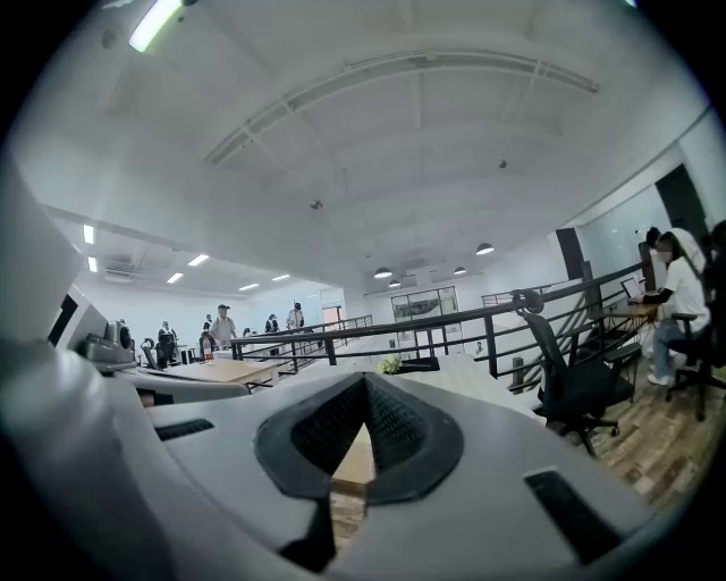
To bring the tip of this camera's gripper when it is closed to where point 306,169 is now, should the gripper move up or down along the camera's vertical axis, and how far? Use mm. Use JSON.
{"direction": "up", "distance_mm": 2042}

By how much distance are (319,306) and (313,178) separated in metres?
3.970

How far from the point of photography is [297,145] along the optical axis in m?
2.058

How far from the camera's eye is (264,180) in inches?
100.30

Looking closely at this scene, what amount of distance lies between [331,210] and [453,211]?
125.88 inches

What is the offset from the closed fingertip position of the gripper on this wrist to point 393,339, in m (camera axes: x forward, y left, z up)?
(7.373, -1.232, -2.392)

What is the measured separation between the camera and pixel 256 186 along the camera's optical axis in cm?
243.1

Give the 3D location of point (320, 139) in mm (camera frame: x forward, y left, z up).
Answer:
(2038, 663, 2146)

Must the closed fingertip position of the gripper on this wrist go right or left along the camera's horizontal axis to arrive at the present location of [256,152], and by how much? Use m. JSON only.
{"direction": "left", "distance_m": 1.619}

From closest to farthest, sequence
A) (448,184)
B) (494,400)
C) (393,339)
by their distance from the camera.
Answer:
1. (494,400)
2. (448,184)
3. (393,339)

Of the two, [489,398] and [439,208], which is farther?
[439,208]

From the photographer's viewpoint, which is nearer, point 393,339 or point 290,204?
point 290,204

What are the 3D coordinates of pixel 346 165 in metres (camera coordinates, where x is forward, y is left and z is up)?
(2.623, 0.332, 2.081)

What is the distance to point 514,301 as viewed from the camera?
87.2 cm

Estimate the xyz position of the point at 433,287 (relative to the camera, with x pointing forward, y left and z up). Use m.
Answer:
(6.261, -2.575, -0.086)

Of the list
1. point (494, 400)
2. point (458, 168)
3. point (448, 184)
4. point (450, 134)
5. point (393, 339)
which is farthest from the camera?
point (393, 339)

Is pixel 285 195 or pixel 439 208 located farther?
pixel 439 208

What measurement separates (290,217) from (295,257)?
840mm

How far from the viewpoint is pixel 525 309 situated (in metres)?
0.824

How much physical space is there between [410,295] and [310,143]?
17.934 feet

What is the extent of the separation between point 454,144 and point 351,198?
2.237m

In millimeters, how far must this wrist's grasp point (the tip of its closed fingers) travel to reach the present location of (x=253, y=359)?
2561

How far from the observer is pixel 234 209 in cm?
209.4

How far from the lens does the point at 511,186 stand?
3116 mm

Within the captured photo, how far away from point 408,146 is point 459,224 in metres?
3.245

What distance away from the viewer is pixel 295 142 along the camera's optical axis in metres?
1.990

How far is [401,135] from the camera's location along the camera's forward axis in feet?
7.055
